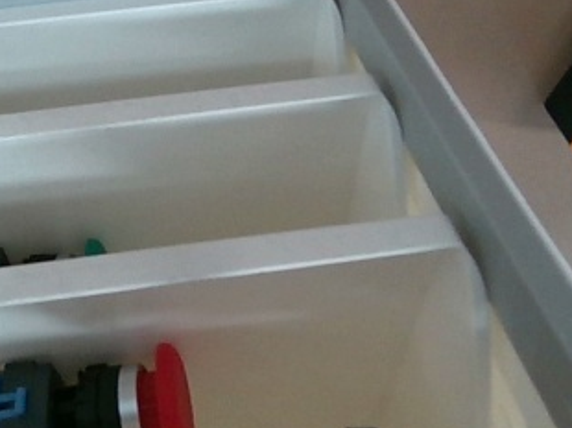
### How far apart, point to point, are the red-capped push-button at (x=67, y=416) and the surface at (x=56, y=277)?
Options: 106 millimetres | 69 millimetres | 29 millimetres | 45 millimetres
45 millimetres

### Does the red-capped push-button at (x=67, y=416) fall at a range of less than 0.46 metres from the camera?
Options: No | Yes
Yes

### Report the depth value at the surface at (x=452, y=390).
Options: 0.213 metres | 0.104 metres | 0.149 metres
0.213 metres

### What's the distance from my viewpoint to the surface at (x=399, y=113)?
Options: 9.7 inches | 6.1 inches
9.7 inches

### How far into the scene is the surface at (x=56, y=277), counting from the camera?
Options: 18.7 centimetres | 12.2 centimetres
18.7 centimetres

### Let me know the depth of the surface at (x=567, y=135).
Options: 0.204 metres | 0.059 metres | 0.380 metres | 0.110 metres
0.380 metres

